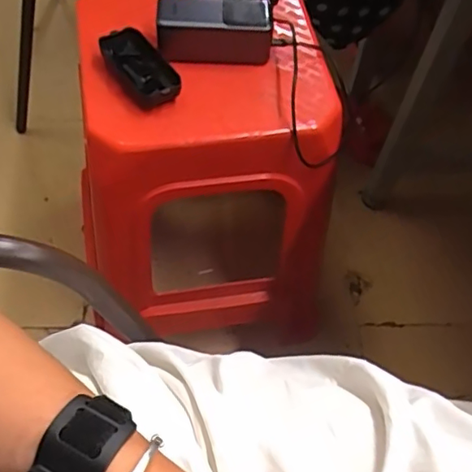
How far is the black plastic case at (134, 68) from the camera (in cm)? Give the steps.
Opposite edges: (107, 34), (169, 102)
Real span ≈ 10.7 cm
Span in the image = √((169 − 107)² + (102 − 34)²) = 92 px
Focal length ≈ 560 px
Depth = focal length × real span / span in the image = 560 × 10.7 / 92 = 65.1 cm
